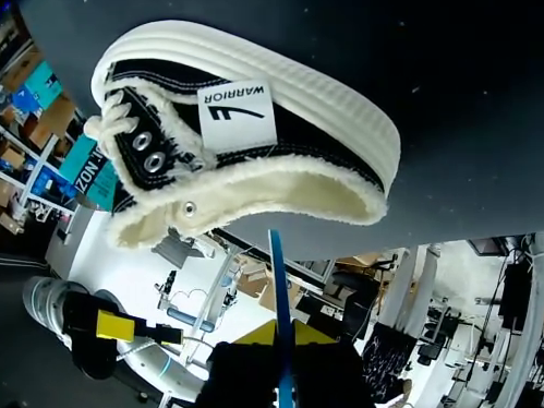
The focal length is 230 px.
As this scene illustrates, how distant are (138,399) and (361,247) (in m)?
3.942

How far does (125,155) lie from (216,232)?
1.354 metres

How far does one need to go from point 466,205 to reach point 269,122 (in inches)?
6.01

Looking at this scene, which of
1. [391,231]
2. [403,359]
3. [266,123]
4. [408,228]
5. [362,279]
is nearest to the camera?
[266,123]

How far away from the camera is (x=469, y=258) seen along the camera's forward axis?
1.361m

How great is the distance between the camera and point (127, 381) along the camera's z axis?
2.086 meters

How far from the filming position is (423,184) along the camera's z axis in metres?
0.142

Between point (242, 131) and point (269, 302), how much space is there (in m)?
1.793

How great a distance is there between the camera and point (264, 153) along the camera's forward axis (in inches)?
3.96

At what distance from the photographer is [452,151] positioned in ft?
0.334

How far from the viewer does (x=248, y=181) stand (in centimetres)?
15.9

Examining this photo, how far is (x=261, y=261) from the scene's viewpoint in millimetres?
1500

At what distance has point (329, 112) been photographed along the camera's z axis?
0.346 ft

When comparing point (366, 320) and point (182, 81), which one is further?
point (366, 320)

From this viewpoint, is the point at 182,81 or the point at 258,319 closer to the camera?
the point at 182,81

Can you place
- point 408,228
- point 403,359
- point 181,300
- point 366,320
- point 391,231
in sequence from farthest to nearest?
point 181,300, point 366,320, point 403,359, point 391,231, point 408,228

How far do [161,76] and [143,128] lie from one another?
0.033m

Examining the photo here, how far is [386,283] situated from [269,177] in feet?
9.155

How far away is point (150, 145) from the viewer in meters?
0.102

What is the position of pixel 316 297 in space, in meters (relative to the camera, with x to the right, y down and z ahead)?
(0.569, 1.178, 2.704)

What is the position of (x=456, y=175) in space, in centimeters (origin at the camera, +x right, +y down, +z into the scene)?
(11.9, -2.4, 11.4)

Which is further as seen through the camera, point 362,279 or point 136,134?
point 362,279

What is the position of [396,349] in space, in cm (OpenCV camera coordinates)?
(90.1, 102.4, 122.4)
